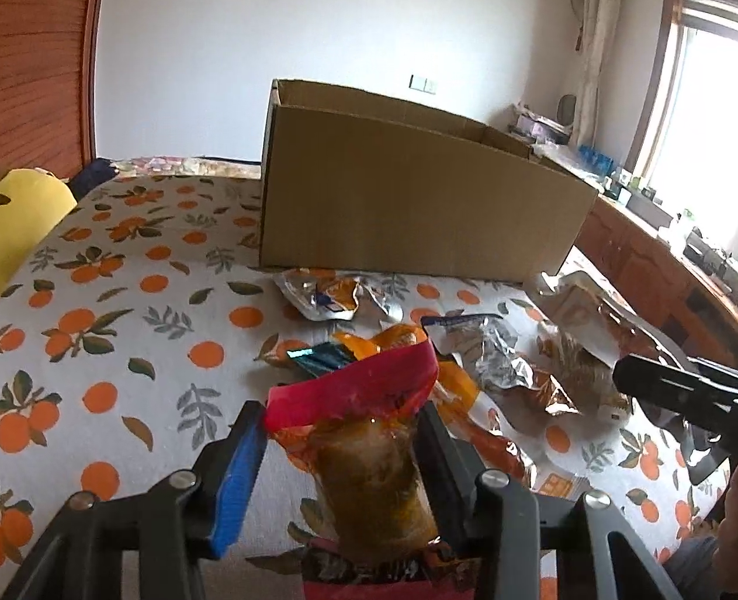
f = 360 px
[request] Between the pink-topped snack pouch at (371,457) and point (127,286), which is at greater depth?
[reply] Point (127,286) is farther.
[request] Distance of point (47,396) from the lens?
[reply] The camera is 12.7 centimeters from point (47,396).
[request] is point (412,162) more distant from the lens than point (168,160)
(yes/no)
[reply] no
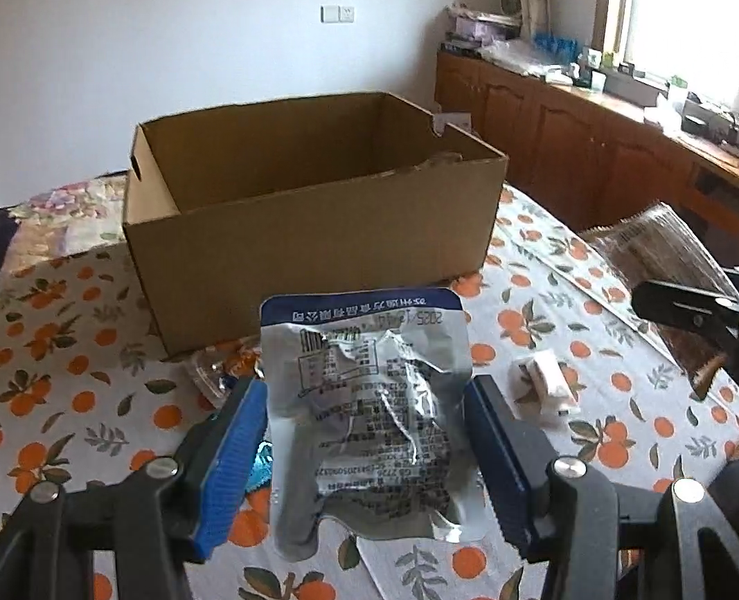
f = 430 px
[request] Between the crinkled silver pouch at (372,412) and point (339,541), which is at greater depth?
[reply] Point (339,541) is farther.
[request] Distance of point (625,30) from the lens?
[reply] The camera is 142.3 centimeters from point (625,30).
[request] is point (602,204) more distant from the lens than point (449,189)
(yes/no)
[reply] yes
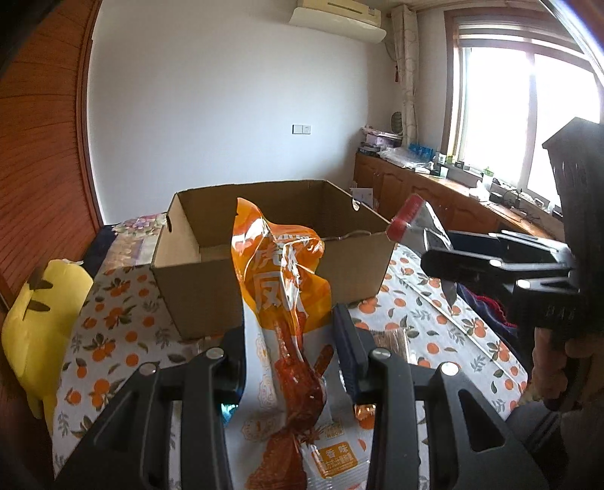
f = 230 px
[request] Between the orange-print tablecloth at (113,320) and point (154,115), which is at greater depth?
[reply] Point (154,115) is farther.
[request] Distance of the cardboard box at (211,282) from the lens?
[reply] The camera is 22.4 centimeters from the cardboard box at (211,282).
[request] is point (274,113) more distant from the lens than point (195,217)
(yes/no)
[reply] yes
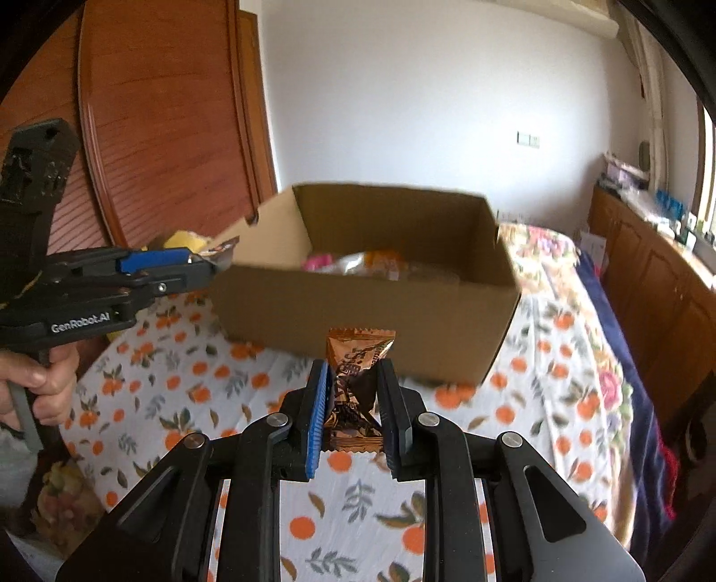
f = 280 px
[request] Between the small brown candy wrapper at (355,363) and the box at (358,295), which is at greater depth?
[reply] The box is farther.
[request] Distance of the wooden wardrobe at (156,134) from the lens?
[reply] The camera is 60.1 centimeters from the wooden wardrobe at (156,134).
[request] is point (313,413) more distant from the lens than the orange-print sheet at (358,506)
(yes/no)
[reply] no
